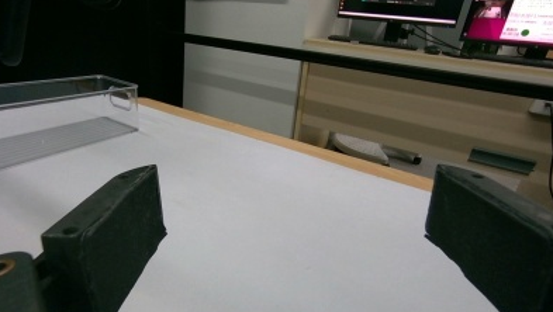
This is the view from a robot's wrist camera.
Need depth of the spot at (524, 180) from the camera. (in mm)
Somewhere near 1251 mm.
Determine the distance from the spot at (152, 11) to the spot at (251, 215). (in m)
Close to 1.384 m.
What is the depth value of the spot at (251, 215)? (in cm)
I'd estimate 31.2 cm.
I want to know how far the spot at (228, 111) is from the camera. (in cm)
Approximately 178.9 cm.
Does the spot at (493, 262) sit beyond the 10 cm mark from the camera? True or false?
false
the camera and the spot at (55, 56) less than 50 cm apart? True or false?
false
